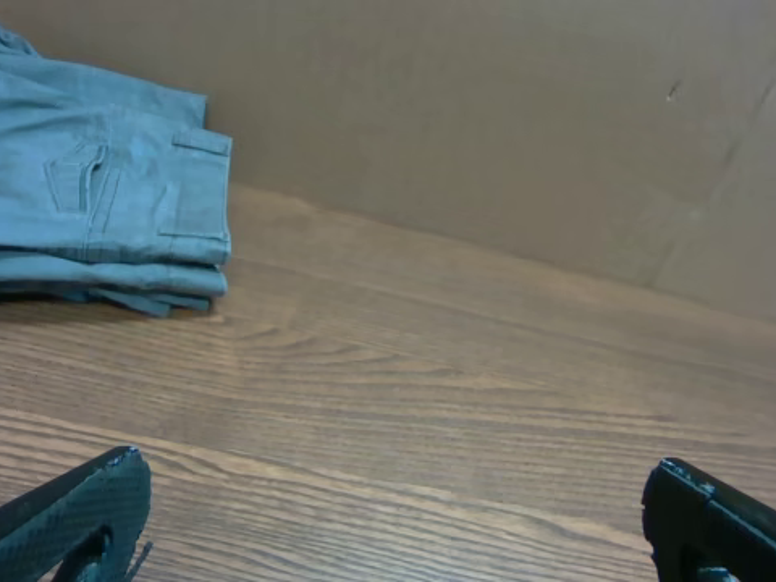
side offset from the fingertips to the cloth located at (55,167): 10.0in to the left
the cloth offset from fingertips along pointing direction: 12.3in
